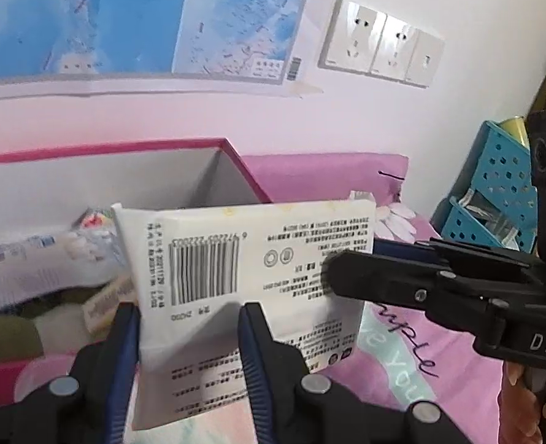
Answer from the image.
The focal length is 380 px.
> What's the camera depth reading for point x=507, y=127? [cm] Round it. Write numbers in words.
seventy-four centimetres
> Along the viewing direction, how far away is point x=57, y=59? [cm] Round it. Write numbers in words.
twenty-five centimetres
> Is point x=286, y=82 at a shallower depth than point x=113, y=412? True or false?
false
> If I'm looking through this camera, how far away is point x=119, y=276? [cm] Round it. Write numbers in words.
twenty-two centimetres
